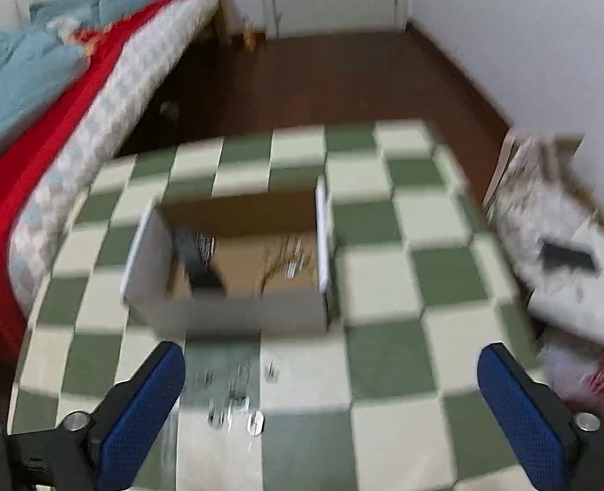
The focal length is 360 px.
Operator: For this image, determine the depth of the spot at column 254, row 97. Reply in plain English.
Robot: It's 1.459 m away.
Operator: How far back from the lens is the small cardboard box located at column 241, row 308? Reply in plain English.
Robot: Roughly 0.273 m from the viewpoint.
Operator: The spot at column 511, row 214 vs the spot at column 387, row 181, which is nearer the lens? Reply in plain English.
Robot: I'd say the spot at column 387, row 181.
Operator: quick check: the green-and-cream checked table located at column 391, row 371 or the bed located at column 45, row 111 closer to cam? Reply in plain English.
Robot: Closer: the green-and-cream checked table
